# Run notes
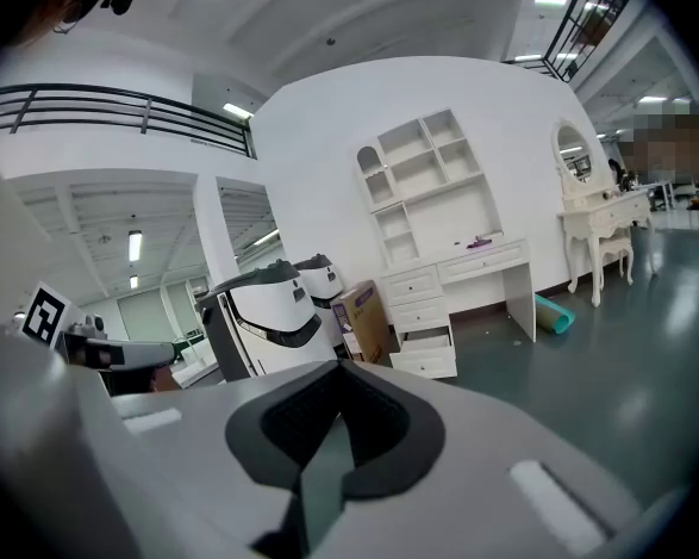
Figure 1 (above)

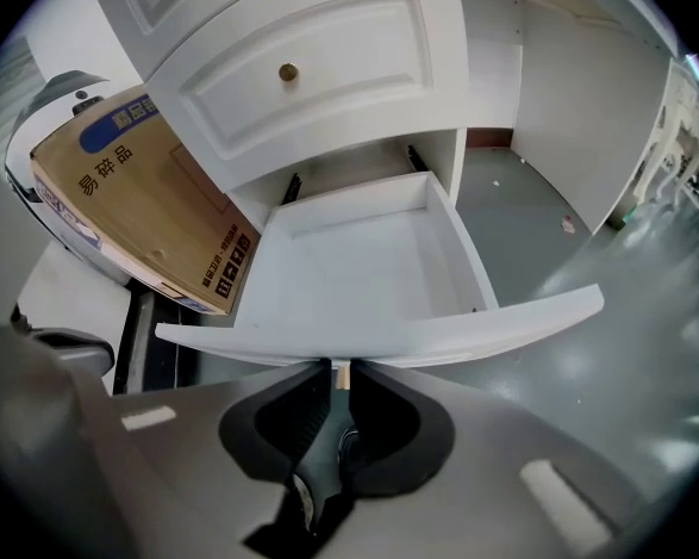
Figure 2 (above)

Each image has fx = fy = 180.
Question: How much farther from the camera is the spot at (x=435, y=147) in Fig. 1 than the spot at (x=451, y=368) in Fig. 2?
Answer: 0.86 meters

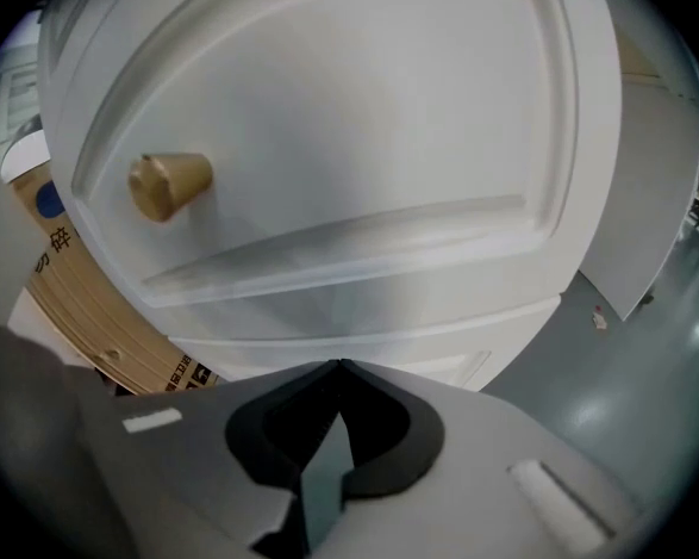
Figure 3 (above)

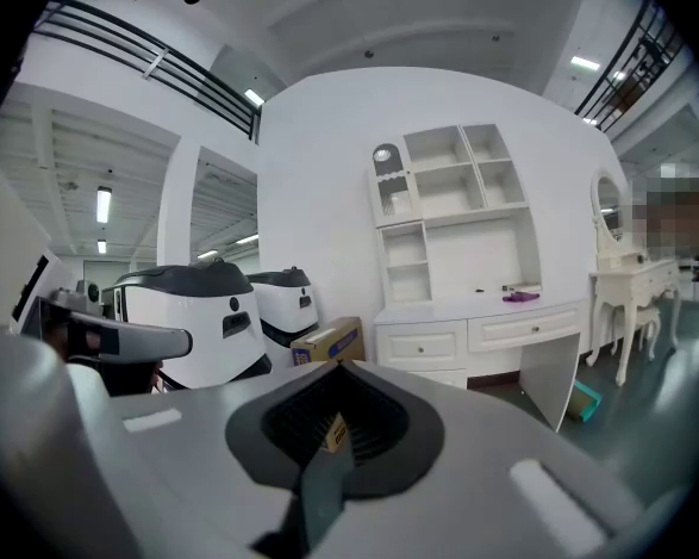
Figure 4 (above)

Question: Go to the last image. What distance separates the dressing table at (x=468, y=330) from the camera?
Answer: 0.63 meters

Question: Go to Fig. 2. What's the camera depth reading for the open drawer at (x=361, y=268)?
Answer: 0.30 meters

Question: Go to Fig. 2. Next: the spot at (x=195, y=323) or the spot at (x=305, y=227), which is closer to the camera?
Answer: The spot at (x=305, y=227)

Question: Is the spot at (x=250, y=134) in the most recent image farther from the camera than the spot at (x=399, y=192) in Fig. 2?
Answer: Yes

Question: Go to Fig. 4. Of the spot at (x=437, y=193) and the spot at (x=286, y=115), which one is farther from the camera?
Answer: The spot at (x=286, y=115)

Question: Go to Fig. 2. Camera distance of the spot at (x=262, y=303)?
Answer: 0.29 meters

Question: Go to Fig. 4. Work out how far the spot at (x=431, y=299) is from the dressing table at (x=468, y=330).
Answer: 0.39 meters

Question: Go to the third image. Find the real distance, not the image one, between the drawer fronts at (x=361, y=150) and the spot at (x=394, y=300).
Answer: 0.06 meters

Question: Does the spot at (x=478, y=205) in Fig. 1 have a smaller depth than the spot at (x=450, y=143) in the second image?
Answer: No

